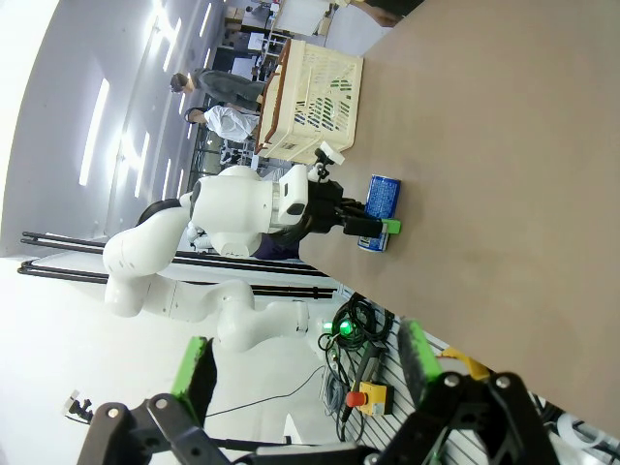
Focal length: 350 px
camera-to-spot at pixel (111, 179) distance	3.0m
camera-to-spot at pixel (93, 387) distance	1.3m
camera-to-spot at pixel (478, 23) distance	0.4m
camera-to-spot at pixel (26, 314) distance	1.3m
